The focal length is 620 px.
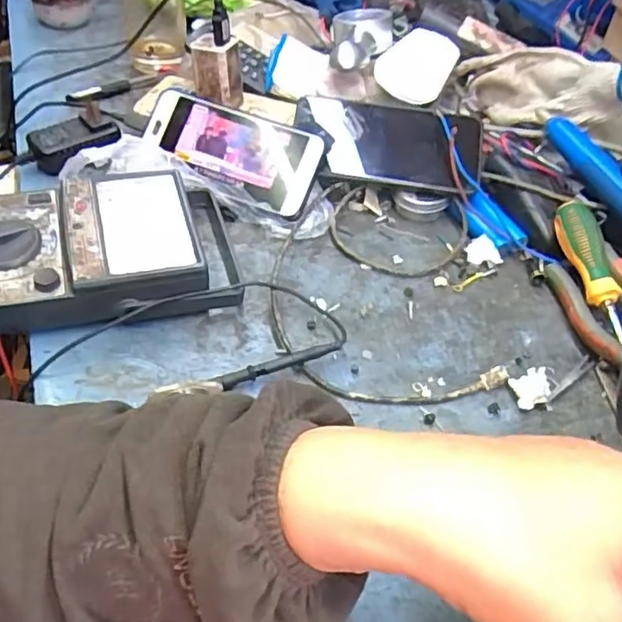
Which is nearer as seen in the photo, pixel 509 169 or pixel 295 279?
pixel 295 279

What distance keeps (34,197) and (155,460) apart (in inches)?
11.82

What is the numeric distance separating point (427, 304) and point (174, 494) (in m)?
0.30

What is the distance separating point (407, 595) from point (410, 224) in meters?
0.32

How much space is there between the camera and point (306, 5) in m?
0.75

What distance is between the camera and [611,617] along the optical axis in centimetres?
20.0

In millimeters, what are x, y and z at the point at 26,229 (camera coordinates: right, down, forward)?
(-199, -57, 435)

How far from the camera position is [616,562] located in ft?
0.67

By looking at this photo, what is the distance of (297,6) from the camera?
0.73 metres

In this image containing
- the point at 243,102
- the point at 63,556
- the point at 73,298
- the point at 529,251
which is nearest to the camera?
the point at 63,556

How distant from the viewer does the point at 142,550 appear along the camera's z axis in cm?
23.2

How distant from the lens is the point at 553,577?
19.7 cm

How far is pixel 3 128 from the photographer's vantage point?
0.74m

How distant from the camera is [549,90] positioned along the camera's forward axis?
633 mm

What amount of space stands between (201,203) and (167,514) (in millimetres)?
345

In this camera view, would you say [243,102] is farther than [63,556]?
Yes

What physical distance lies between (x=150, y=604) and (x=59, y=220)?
0.29m

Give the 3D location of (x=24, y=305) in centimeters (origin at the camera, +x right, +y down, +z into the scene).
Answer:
(-18.3, -0.3, 39.8)

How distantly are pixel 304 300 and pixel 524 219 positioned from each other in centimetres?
20.8

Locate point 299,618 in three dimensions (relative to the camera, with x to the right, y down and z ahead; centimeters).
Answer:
(-0.4, 11.8, 24.0)

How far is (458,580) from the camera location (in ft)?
0.67

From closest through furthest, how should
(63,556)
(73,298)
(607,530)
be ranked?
(607,530), (63,556), (73,298)

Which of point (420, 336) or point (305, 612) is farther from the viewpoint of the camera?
point (420, 336)
